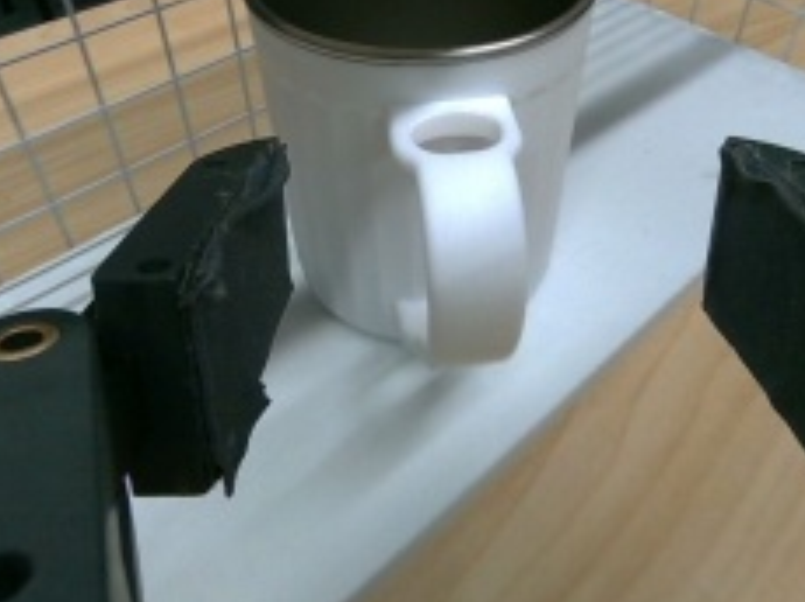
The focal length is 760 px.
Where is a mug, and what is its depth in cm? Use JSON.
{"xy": [418, 1], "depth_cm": 23.1}
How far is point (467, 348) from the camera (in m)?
0.15
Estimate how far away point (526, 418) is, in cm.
20.8
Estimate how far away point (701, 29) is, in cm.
37.1
